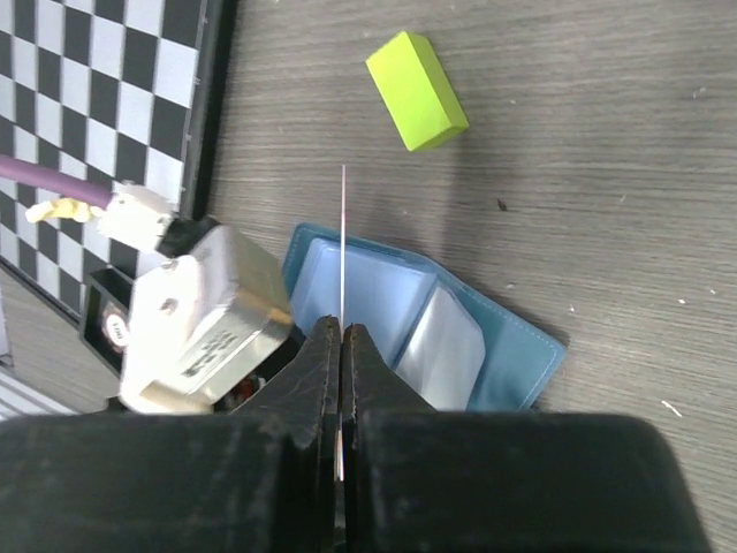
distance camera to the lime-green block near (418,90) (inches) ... 9
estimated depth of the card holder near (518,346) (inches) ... 10
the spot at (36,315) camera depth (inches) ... 21
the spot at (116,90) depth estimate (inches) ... 13
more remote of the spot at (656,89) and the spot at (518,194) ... spot at (518,194)
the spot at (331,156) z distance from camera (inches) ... 11
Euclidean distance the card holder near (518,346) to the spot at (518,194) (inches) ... 3
